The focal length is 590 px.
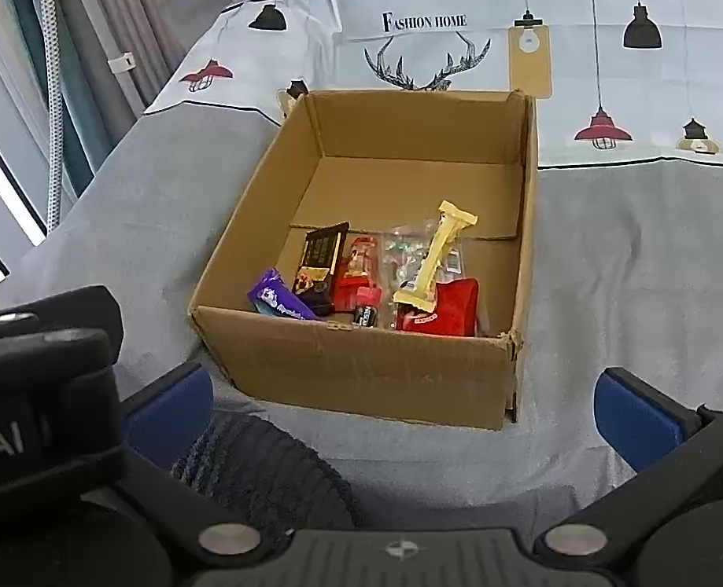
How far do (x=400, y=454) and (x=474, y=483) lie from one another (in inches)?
2.89

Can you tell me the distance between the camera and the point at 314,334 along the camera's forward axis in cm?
48.6

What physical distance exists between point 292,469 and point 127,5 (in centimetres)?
102.9

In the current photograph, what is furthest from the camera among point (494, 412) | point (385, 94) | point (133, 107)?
point (133, 107)

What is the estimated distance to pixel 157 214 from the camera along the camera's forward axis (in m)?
0.566

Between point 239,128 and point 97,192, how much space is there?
0.182 metres

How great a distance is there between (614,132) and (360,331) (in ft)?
1.644

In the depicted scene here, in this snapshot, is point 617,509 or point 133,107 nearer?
point 617,509

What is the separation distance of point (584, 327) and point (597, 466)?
15.2 centimetres

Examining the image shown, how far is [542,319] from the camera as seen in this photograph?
0.589 m

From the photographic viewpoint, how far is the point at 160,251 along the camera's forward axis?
0.542 metres

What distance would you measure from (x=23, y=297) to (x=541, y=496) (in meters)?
0.507

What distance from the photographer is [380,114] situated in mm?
696

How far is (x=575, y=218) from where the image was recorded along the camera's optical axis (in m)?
0.667

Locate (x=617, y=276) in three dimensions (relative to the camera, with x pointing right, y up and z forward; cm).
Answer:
(27.5, 1.4, 59.6)

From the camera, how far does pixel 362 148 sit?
29.39 inches

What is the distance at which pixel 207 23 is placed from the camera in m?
0.922

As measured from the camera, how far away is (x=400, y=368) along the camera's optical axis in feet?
1.605

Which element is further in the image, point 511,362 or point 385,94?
point 385,94

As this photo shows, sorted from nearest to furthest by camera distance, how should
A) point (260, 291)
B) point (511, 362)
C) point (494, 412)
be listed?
point (511, 362) → point (494, 412) → point (260, 291)

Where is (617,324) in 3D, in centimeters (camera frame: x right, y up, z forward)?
(25.9, -3.6, 56.1)

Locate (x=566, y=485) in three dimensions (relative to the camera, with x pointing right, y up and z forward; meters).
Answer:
(0.174, -0.171, 0.474)

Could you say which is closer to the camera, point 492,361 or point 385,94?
point 492,361
